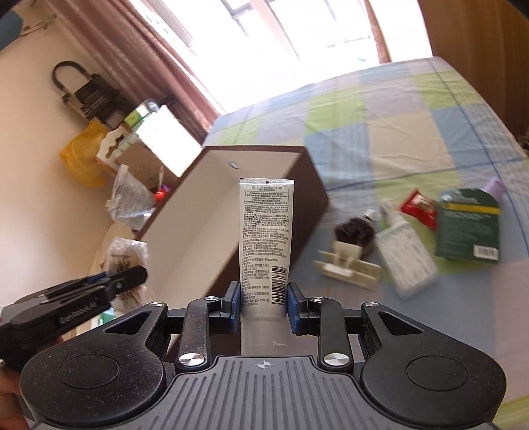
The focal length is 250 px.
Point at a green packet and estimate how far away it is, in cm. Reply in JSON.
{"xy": [469, 225], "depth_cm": 22.5}
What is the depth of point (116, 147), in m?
1.383
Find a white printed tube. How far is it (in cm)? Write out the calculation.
Position in the image: (266, 228)
Edges: (239, 266), (289, 267)
Apparent span = √((289 - 239)² + (267 - 266)²) = 50 px
Real span ≈ 2.7 cm
Distance = focal length · real span / apparent span = 250 · 2.7 / 50 = 13.5 cm
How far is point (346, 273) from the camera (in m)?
0.272
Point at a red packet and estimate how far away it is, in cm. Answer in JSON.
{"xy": [418, 205], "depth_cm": 28.7}
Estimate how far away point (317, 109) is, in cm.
57.2
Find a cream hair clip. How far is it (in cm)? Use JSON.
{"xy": [347, 268], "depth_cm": 28.0}
